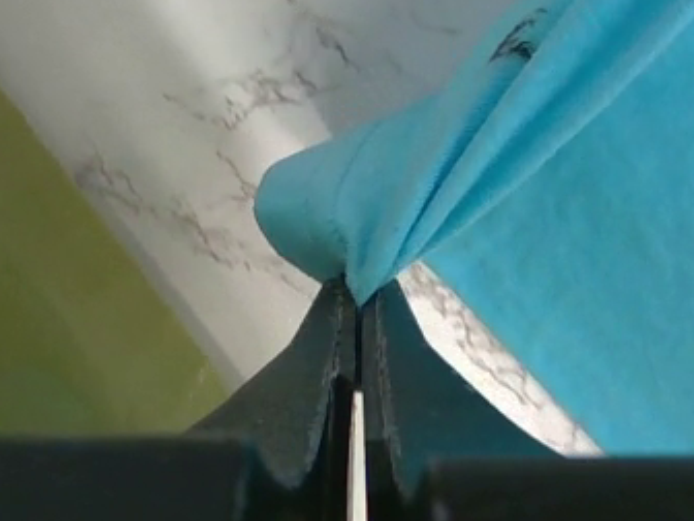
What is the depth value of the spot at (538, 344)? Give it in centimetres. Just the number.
23.8

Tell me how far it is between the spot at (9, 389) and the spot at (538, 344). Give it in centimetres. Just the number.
14.3

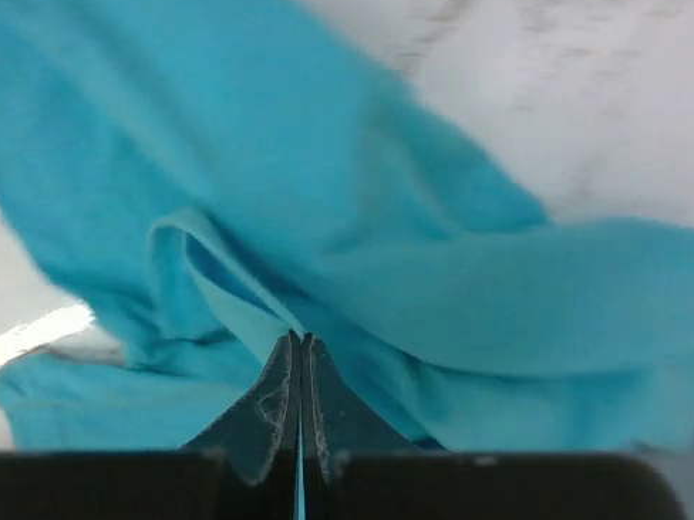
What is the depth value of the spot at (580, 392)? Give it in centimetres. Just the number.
23.3

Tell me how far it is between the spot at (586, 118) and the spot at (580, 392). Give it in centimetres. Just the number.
12.1

